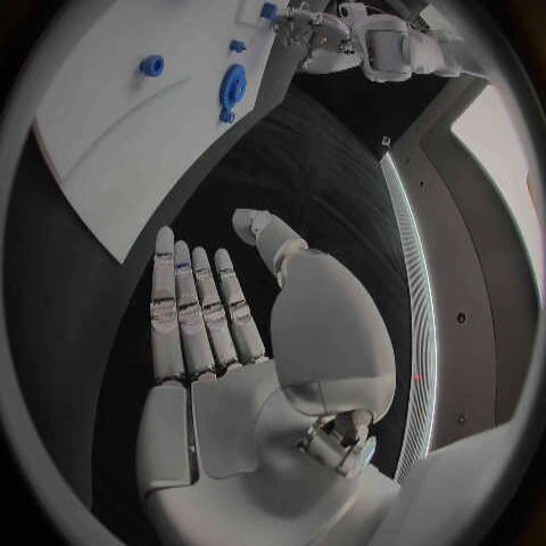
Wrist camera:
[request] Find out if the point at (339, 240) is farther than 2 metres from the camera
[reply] no
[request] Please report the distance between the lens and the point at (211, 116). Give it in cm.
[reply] about 17.3 centimetres
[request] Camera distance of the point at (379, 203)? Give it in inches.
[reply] about 57.5 inches
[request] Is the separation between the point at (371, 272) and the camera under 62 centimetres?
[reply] no
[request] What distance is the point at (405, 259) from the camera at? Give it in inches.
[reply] about 54.2 inches
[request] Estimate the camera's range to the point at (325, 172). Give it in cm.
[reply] about 113.7 centimetres
